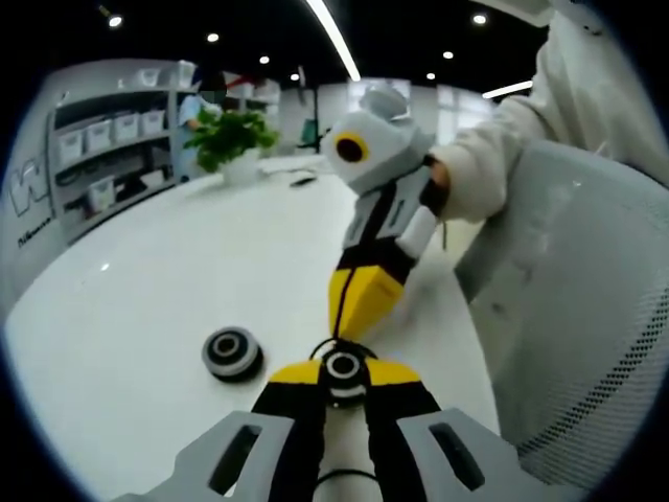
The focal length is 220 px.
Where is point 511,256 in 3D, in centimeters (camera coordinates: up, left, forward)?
(0.0, -17.4, 17.7)

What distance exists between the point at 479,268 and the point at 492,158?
4.86 inches

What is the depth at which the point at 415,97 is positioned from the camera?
153.94 inches

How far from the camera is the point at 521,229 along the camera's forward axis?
171 millimetres

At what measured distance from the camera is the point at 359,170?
0.168 metres

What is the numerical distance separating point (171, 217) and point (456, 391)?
645mm

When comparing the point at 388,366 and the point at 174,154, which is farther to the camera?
the point at 174,154

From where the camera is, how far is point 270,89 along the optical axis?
136.94 inches

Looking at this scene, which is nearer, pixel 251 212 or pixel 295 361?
pixel 295 361

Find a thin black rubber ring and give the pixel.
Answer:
[322,346]

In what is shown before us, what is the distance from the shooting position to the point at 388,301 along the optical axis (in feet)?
0.426

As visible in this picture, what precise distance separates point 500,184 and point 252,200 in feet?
1.685

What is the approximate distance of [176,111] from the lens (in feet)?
4.835

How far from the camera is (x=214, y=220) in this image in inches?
15.73

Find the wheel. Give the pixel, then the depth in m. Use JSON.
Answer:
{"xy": [344, 366], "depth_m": 0.120}

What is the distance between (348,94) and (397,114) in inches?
211.22

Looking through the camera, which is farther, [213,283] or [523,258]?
[213,283]

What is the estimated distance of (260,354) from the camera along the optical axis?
0.139 metres

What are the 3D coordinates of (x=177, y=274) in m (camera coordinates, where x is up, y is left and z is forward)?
(-0.023, 0.211, 0.232)
